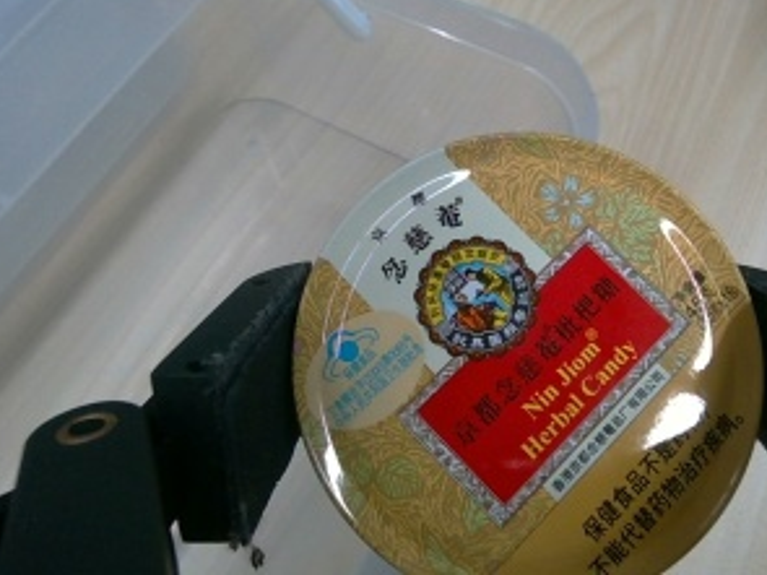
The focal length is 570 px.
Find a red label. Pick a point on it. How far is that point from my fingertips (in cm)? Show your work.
Where the fingertips would meet: pixel (516, 300), depth ≈ 11.4 cm
Red label: pixel (510, 407), depth ≈ 7.9 cm
Ahead = object depth - fingertip depth = 7.9 - 11.4 = -3.5 cm
Right of the fingertips ≈ -0.4 cm
Down from the fingertips ≈ 1.3 cm
Straight-line distance = √(ahead² + right² + down²) = √((-3.5)² + (-0.4)² + 1.3²) = 3.8 cm
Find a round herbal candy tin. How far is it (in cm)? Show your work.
Position in the image: (531, 360)
Edge pixels: (297, 353), (757, 353)
Apparent size = 757 - 297 = 460 px
True size ≈ 6.7 cm
Depth = focal length × true size / apparent size = 570 × 6.7 / 460 = 8.3 cm
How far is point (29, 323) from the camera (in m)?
0.243
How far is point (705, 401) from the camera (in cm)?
8.0
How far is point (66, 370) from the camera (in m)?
0.236
